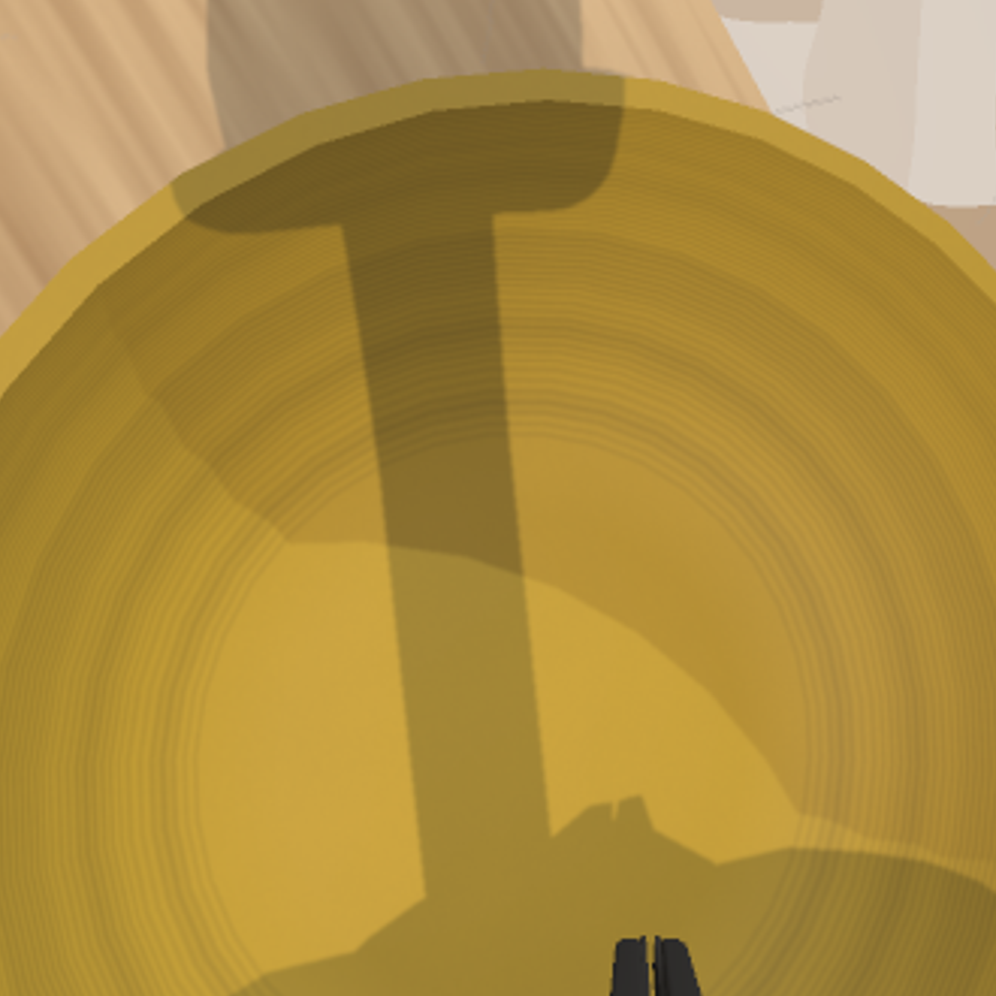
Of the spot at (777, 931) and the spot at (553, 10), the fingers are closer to the spot at (777, 931).
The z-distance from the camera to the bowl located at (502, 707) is 0.150 metres.
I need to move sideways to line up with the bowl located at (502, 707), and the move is 0.016 metres to the left.
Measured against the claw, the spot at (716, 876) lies right.
